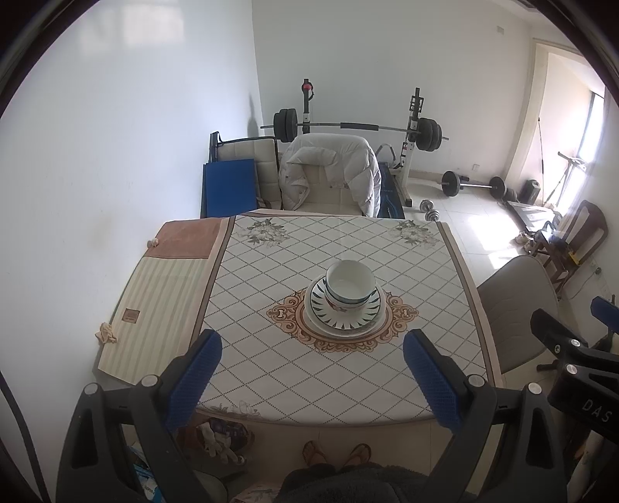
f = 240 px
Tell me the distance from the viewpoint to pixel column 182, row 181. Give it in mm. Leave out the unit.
998
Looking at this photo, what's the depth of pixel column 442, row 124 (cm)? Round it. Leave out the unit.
192
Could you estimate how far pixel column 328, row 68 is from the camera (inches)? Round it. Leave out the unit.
65
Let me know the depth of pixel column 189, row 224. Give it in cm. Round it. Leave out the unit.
88
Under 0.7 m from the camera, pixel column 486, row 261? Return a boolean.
False
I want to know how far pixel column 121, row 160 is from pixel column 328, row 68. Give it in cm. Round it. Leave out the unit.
200
